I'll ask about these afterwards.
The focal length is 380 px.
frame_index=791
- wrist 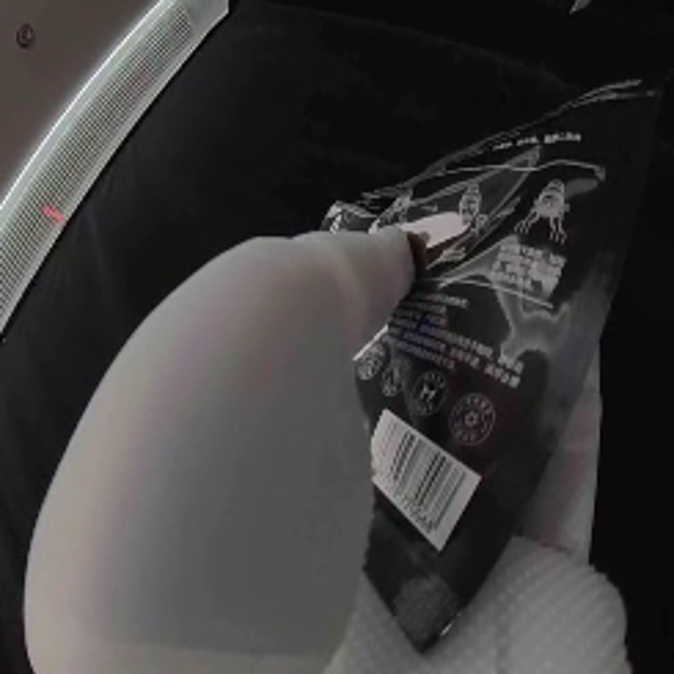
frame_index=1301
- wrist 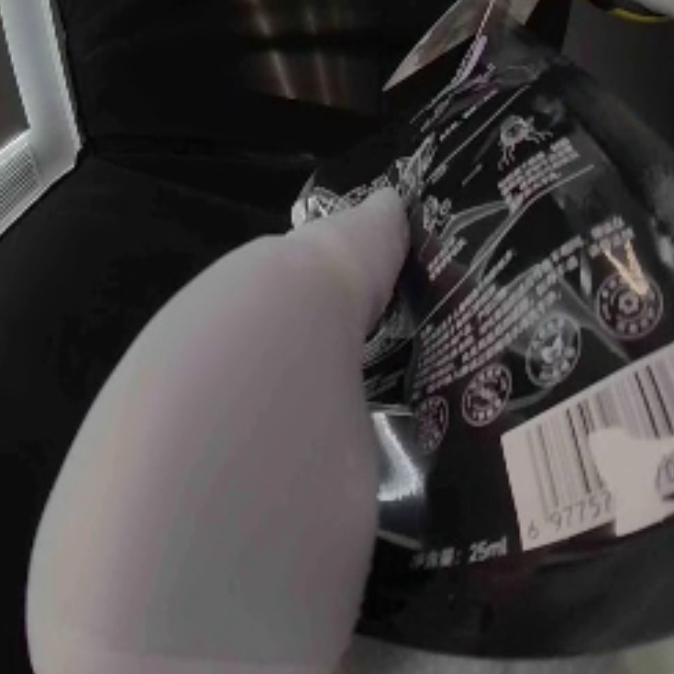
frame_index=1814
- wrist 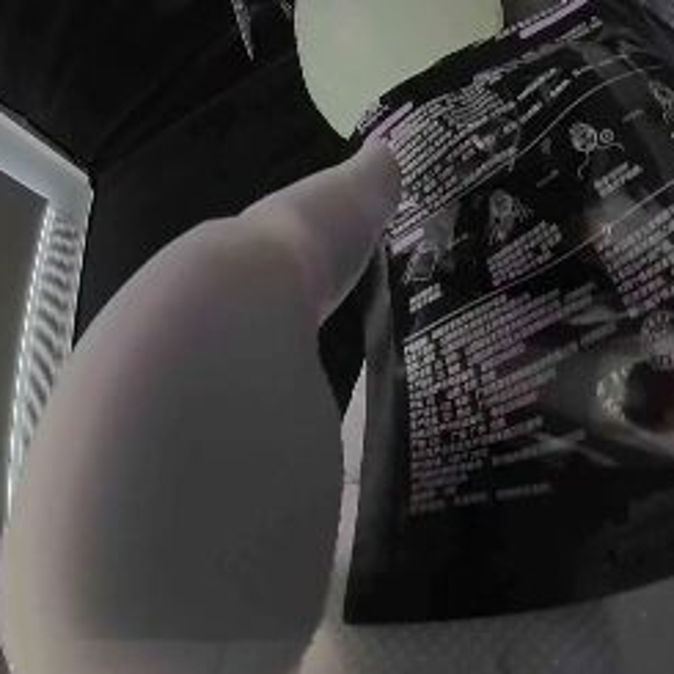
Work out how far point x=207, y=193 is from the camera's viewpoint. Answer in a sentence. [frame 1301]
Relative to the camera, point x=207, y=193 sits at a depth of 111.1 cm.
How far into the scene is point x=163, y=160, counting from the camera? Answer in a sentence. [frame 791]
Point x=163, y=160 appears at a camera distance of 102.0 cm.
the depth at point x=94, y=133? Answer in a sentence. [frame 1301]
In camera coordinates, point x=94, y=133 has a depth of 122.8 cm.
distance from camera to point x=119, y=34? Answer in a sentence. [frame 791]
The z-distance from the camera to point x=119, y=34 is 99.4 cm.
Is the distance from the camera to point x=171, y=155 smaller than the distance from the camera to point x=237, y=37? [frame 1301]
Nope.
